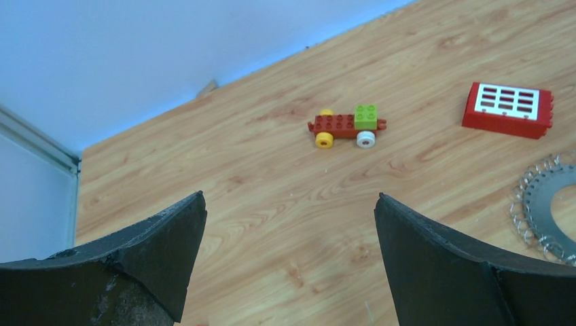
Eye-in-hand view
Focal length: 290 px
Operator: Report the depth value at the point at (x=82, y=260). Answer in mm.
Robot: 66
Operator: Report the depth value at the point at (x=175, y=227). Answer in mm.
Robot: 110
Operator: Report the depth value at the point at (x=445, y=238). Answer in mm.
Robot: 93
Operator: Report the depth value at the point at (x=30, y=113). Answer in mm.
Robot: 530
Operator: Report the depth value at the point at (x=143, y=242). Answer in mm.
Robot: 86
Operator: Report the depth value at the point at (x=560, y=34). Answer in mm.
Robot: 488
